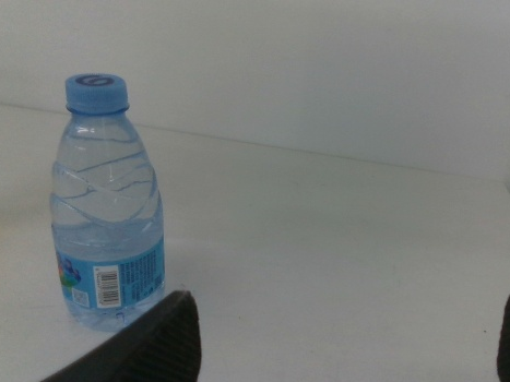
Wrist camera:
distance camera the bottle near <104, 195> Approximately 289 millimeters.
